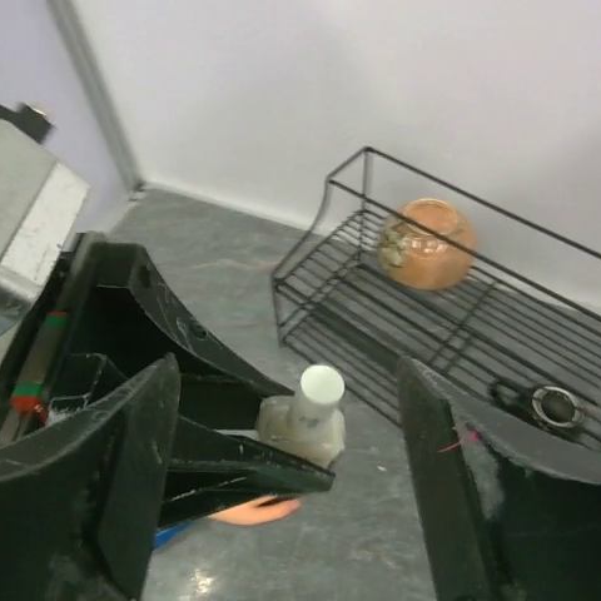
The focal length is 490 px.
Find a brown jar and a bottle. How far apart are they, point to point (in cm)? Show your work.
Brown jar: at (417, 259), depth ≈ 59.3 cm
Bottle: at (301, 425), depth ≈ 18.5 cm
Offset across the image ≈ 17.6 cm
Depth offset = 59.3 − 18.5 = 40.8 cm
Total distance = √(offset across the image² + depth offset²) = √(17.6² + 40.8²) = 44.4 cm
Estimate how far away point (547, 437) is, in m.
0.087
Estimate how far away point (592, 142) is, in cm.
58.7
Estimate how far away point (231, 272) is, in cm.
84.1
